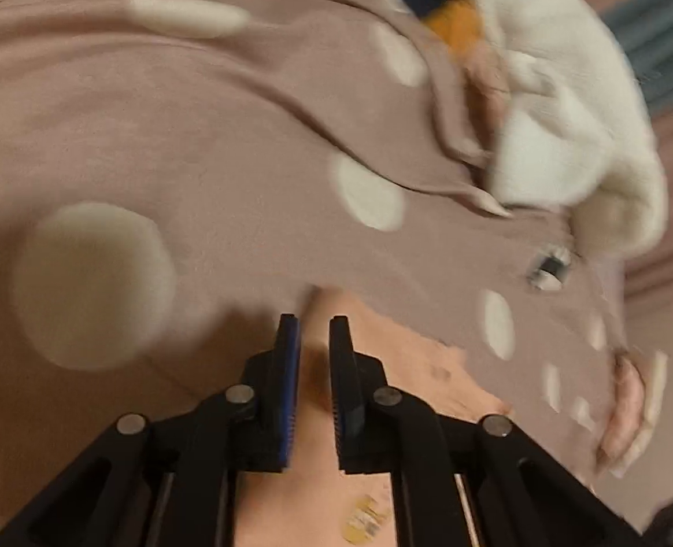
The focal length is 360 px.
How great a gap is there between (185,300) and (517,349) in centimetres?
34.6

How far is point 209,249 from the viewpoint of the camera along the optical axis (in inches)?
5.90

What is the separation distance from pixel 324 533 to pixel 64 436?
4.12 inches

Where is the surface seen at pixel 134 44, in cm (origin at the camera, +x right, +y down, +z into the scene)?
(-10.5, -11.6, 13.3)

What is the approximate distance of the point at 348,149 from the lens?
233mm

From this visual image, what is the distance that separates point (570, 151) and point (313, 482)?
418mm

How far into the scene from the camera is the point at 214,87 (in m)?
0.165

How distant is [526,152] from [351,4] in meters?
0.244

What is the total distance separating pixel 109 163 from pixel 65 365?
0.085 meters

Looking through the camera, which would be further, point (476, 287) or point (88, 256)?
point (476, 287)

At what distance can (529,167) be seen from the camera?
1.129ft

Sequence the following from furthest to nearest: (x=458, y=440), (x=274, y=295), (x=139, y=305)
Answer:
1. (x=274, y=295)
2. (x=139, y=305)
3. (x=458, y=440)

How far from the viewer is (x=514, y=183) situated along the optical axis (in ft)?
1.151

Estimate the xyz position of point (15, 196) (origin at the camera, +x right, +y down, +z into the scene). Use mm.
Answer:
(-123, -25, 92)

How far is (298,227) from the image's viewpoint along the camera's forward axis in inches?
7.47

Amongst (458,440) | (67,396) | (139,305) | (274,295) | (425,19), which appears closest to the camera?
(458,440)

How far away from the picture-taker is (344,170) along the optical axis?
0.233m

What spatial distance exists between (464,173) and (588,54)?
0.781ft

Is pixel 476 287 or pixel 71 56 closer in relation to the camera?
pixel 71 56

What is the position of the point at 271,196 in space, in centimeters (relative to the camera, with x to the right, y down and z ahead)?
(-3.4, -4.1, 18.2)

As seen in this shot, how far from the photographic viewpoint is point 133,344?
117mm

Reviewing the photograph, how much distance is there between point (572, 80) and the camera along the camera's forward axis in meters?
0.300

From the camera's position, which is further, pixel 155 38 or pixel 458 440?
pixel 155 38
